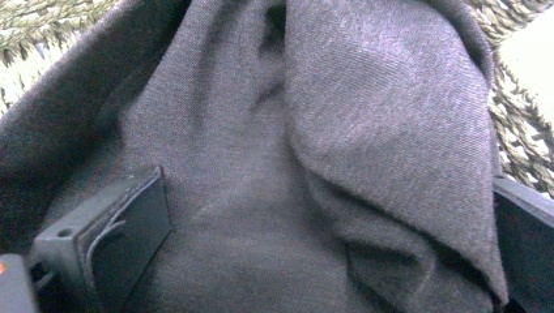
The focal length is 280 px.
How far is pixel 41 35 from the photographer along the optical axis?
0.536ft

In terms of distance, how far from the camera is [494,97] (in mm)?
179

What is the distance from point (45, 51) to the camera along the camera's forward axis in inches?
6.38

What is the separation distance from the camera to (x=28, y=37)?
16.3 centimetres

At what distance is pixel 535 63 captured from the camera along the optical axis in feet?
0.61

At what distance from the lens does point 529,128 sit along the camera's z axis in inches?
6.85

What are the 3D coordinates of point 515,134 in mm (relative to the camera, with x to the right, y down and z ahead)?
(146, -13, 173)

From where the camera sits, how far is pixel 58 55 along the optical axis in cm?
16.2

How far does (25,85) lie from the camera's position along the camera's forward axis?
0.16m

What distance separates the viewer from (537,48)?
18.8cm
